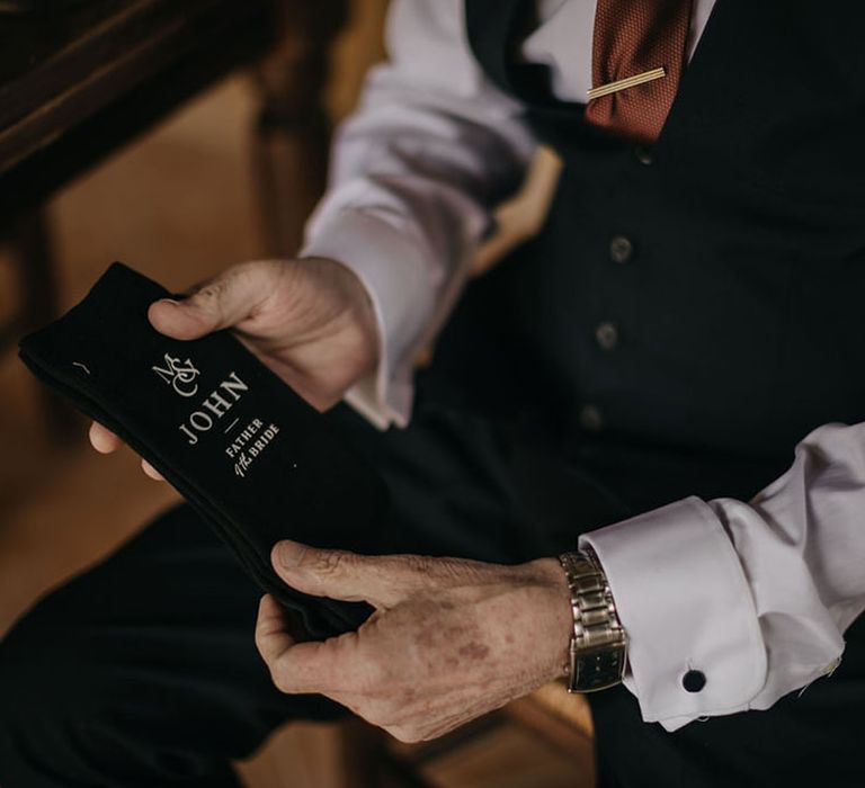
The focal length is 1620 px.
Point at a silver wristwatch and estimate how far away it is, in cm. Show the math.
Location: (592, 626)
Edges: (583, 551), (600, 689)
Span in pixels = √((600 − 583)² + (689 − 551)²) = 139 px
Physical span ≈ 6.9 cm
Distance = focal length × physical span ÷ span in pixels = 1620 × 6.9 ÷ 139 = 80.4 cm
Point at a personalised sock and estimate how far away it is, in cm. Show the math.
Location: (216, 435)
Edges: (71, 310), (368, 607)
Span in pixels = √((368 − 71)² + (607 − 310)²) = 420 px
Physical span ≈ 21.0 cm
Distance = focal length × physical span ÷ span in pixels = 1620 × 21.0 ÷ 420 = 81.0 cm
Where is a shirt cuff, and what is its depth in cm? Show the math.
Location: (684, 612)
Edges: (652, 511), (713, 714)
Span in pixels = √((713 − 652)² + (714 − 511)²) = 212 px
Physical span ≈ 10.4 cm
Distance = focal length × physical span ÷ span in pixels = 1620 × 10.4 ÷ 212 = 79.5 cm
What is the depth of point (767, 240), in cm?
86.7
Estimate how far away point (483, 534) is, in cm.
96.0
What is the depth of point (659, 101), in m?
0.84
